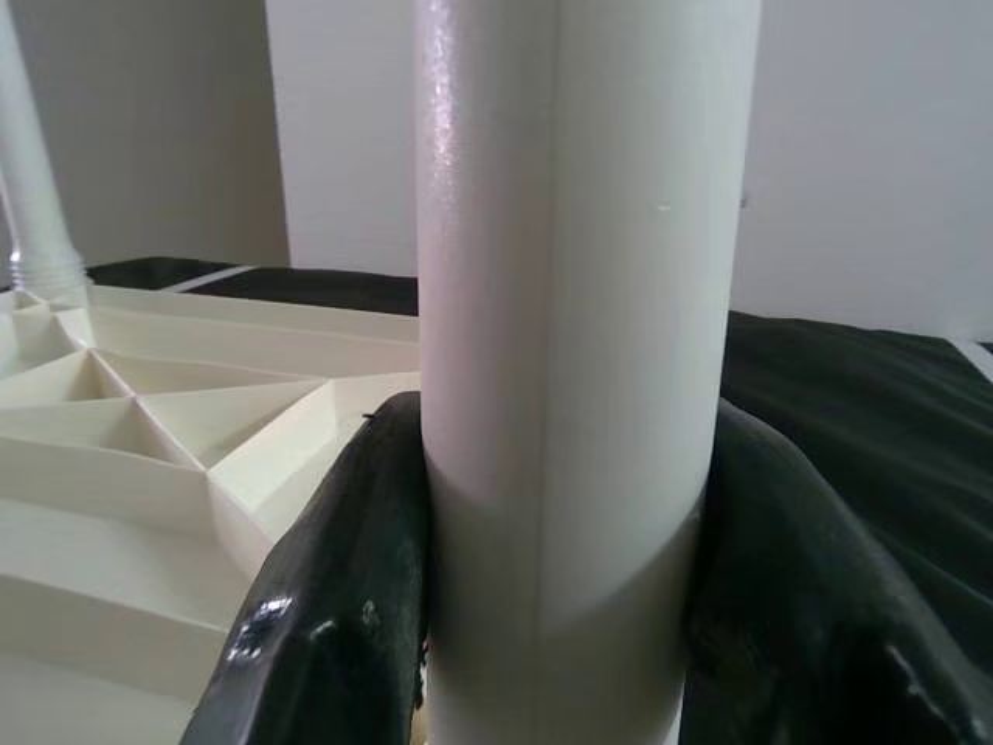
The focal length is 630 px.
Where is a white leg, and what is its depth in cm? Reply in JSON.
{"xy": [584, 123], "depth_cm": 5.6}
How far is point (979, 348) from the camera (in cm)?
47.3
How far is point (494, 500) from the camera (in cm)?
6.5
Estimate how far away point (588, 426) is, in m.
0.061
